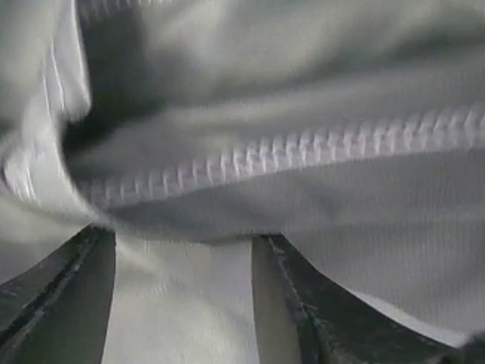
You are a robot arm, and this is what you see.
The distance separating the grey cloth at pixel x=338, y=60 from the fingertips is 59 millimetres.
